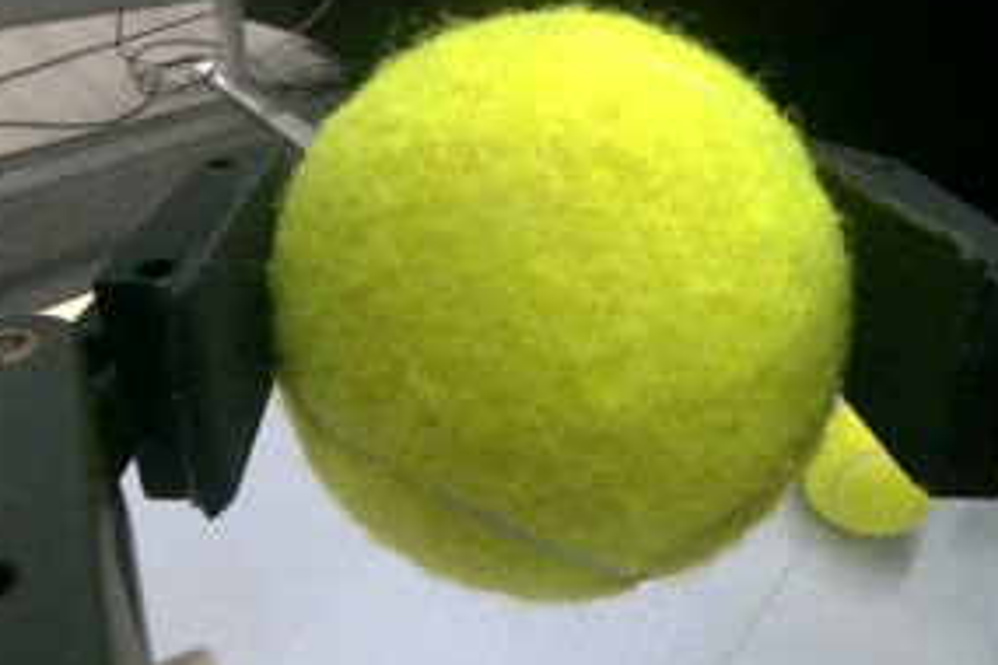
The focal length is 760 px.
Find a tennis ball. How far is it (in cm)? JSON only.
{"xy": [558, 267], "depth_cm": 7.6}
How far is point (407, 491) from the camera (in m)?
0.09
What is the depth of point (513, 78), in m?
0.08
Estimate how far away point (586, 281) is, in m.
0.08
